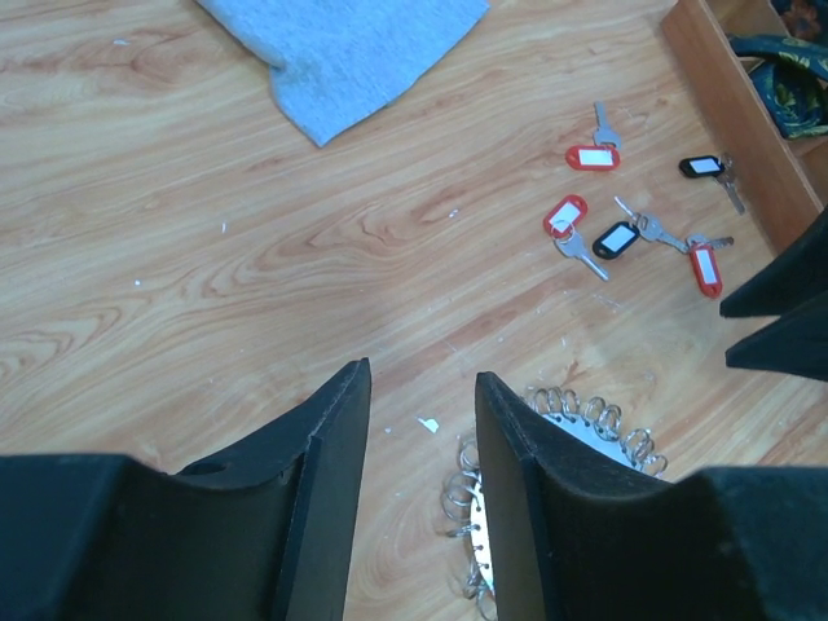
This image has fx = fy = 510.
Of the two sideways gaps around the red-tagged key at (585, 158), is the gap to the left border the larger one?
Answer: yes
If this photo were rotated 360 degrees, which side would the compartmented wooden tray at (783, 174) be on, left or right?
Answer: right
